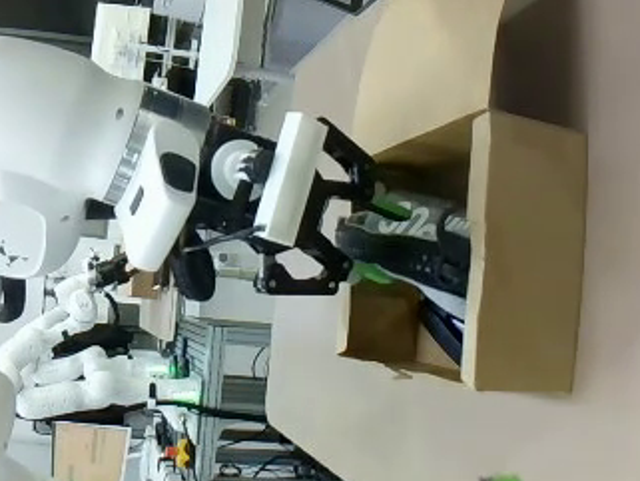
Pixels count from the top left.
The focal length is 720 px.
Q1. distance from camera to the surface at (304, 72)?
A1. 117.1 centimeters

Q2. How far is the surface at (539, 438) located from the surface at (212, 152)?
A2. 30.7 centimeters

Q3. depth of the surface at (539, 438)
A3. 49.7 centimeters

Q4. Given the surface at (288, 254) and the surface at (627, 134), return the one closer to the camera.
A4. the surface at (627, 134)

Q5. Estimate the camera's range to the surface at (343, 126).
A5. 95.8 centimeters

